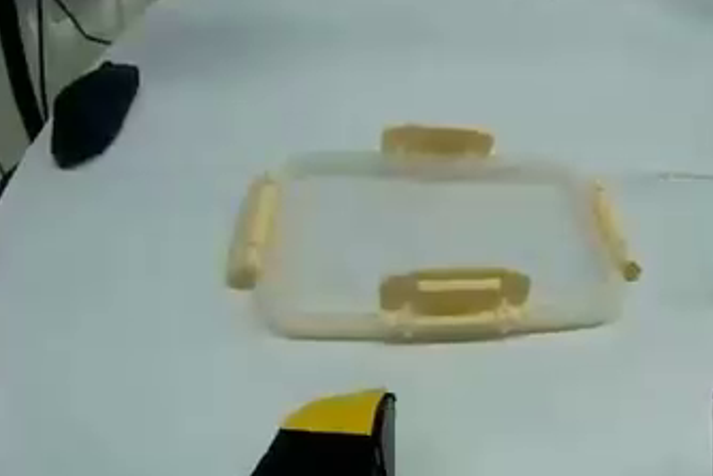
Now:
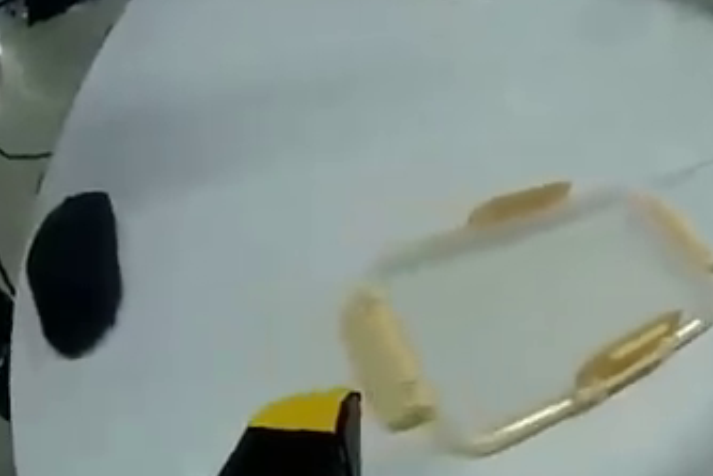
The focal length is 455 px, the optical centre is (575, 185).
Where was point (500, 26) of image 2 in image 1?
[543, 18]
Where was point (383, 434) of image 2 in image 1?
[222, 286]
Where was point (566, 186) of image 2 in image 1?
[488, 140]
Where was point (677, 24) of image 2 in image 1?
out of view
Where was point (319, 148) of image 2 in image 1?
[313, 73]
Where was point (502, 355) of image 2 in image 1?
[352, 264]
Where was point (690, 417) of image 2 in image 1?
[506, 402]
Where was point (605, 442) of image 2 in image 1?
[394, 380]
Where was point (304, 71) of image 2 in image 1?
[339, 17]
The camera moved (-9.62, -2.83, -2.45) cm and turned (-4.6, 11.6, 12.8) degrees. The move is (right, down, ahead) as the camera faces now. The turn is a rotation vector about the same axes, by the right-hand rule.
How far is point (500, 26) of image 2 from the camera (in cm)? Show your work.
Same point in image 1: (543, 18)
Lens distortion: too large to triangulate
Depth ≈ 48.8 cm
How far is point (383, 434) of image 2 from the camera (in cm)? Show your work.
Same point in image 1: (222, 286)
Lens distortion: too large to triangulate
Depth ≈ 14.8 cm
